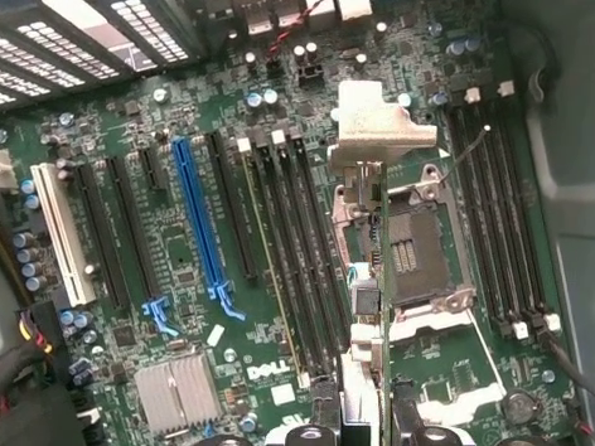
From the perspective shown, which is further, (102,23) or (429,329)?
(429,329)

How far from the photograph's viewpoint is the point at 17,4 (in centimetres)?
20.3

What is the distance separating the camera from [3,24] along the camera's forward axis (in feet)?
0.696

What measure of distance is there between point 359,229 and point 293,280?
0.052 m

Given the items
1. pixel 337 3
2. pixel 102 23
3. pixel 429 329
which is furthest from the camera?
pixel 429 329

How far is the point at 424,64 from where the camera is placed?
30.2 cm

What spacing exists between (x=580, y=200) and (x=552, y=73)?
0.232ft

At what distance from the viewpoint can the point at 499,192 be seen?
0.980 feet

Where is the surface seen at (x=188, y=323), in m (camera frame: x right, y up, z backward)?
(-0.068, -0.063, -0.313)

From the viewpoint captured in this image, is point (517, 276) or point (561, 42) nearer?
point (561, 42)

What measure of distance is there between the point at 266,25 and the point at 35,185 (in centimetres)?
16.3

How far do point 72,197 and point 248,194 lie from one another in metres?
0.108

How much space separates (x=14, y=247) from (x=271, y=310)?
0.529ft

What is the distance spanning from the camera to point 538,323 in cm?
28.6

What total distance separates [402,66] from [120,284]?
218 mm

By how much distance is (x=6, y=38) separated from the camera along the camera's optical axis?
0.223 meters

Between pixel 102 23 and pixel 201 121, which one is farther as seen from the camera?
pixel 201 121

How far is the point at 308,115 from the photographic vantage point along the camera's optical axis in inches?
12.02

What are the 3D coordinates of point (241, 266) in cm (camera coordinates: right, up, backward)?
(-3.3, -2.7, -30.2)

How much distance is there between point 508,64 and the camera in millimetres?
299

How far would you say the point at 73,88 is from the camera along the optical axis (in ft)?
0.998

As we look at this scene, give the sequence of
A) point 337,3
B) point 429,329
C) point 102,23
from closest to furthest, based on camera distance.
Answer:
point 102,23
point 337,3
point 429,329

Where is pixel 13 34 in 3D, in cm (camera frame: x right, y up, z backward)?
(-12.0, 7.9, -22.2)
